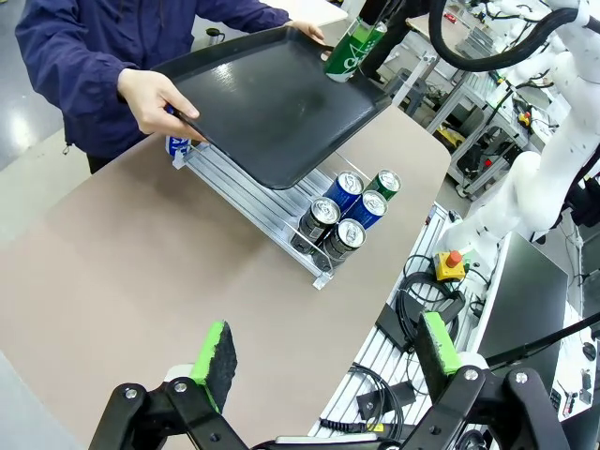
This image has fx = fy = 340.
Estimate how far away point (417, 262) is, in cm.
94.3
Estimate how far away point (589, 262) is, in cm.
256.5
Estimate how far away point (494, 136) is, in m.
2.26
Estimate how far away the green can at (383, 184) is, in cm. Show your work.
Physical span ≈ 5.1 cm
Endpoints: (374, 177), (395, 194)
Span in the image = √((395 - 374)² + (194 - 177)²) = 27 px
Depth = focal length · physical span / span in the image = 340 · 5.1 / 27 = 64.2 cm
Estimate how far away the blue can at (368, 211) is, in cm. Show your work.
Physical span ≈ 5.0 cm
Endpoints: (356, 200), (378, 220)
Span in the image = √((378 - 356)² + (220 - 200)²) = 30 px
Depth = focal length · physical span / span in the image = 340 · 5.0 / 30 = 56.7 cm
